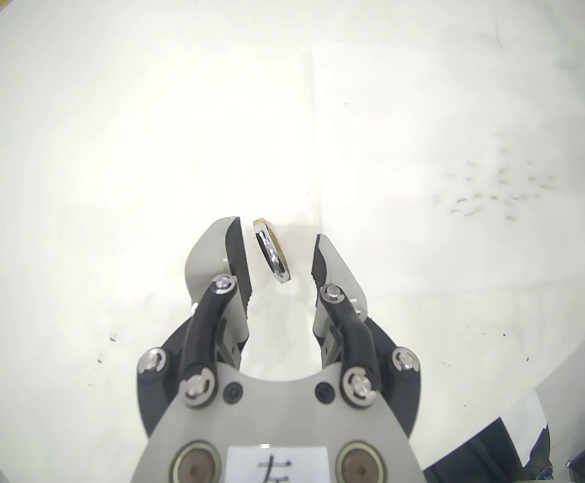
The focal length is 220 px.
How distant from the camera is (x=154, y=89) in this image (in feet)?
0.55

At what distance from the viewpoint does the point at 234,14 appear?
16.5 centimetres

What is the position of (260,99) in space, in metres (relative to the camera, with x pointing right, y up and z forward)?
(-0.018, 0.111, 0.168)

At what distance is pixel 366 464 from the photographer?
0.154 ft

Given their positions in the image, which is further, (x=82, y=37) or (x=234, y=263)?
(x=82, y=37)

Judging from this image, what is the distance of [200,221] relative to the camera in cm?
17.1

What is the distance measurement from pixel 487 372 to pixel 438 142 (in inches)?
8.10

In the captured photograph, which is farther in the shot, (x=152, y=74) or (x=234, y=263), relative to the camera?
(x=152, y=74)

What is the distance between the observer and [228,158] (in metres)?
0.17

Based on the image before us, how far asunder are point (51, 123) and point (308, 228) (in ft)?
0.77

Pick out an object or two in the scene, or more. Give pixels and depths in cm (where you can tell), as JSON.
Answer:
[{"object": "padlock", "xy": [272, 249]}, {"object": "table", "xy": [136, 114], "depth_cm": 16.7}]

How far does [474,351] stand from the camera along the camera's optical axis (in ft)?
0.59

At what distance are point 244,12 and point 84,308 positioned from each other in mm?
277

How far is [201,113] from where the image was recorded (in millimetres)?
168

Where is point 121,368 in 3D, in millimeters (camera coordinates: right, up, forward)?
(-137, -107, 175)

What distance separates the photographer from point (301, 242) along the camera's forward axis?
0.565 ft

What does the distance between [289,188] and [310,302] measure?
0.299 feet
